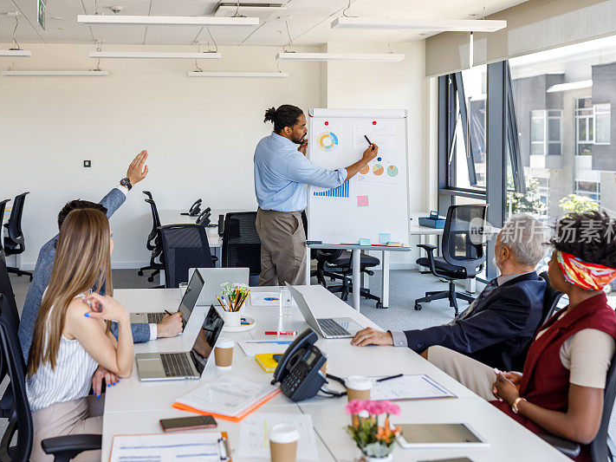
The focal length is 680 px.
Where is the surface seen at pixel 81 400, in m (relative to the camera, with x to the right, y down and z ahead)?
(-0.77, 0.57, 2.33)

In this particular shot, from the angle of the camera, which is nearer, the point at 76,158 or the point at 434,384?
the point at 434,384

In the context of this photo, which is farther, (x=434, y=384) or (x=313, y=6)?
(x=313, y=6)

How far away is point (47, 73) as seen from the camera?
827 centimetres

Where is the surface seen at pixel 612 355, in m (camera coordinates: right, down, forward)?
(0.89, 0.37, 2.00)

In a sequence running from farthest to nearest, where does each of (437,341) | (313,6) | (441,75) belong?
(441,75)
(313,6)
(437,341)

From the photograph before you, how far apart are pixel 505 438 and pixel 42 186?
8.21 meters

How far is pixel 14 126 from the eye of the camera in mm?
8841

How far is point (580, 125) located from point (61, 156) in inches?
250

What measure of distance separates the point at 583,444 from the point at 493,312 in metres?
0.79

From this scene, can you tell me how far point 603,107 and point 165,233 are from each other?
371cm

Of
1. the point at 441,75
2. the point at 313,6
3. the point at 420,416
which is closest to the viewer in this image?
the point at 420,416

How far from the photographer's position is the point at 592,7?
17.6 ft

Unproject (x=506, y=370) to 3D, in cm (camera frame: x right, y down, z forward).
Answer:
(83, 58, 284)

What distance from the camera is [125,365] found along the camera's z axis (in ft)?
7.67

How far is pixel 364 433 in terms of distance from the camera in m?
1.46

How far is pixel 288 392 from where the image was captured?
2132mm

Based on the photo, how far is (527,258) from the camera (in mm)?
2777

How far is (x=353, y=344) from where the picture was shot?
2762 mm

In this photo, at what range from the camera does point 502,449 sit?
178 centimetres

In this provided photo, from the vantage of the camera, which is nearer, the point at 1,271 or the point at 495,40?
the point at 1,271

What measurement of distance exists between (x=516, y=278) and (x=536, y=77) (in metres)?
4.54

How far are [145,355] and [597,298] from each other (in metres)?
1.62
